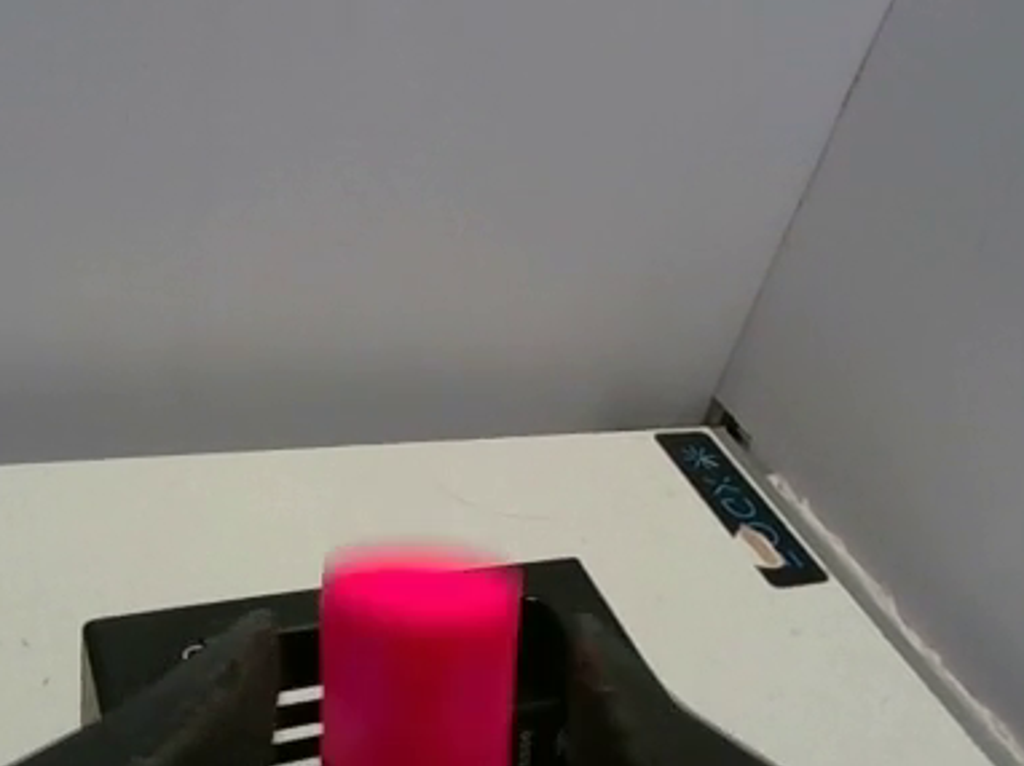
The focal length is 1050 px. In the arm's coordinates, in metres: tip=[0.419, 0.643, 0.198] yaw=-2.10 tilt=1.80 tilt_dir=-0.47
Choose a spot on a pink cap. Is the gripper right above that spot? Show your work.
Pink cap: pixel (419, 622)
Spot straight below the gripper: (420, 641)
Gap right in the image ≈ -0.002 m
Gap up in the image ≈ -0.003 m
Image right, in the arm's axes = (cos(yaw), sin(yaw)) = (cos(-2.10), sin(-2.10)) = (-0.505, -0.863)
Image up, in the arm's axes = (-sin(yaw), cos(yaw)) = (0.863, -0.505)
Move = gap right × image right + gap up × image up = -0.002 × (-0.505, -0.863) + (-0.003) × (0.863, -0.505) = (-0.002, 0.003) m
Goal = tip + move = (0.419, 0.643) + (-0.002, 0.003) = (0.417, 0.646) m
Length of the move = √((-0.002)² + 0.003²) = 0.004 m
Lined up (within 0.02 m)? 0.004 < 0.02, so yes
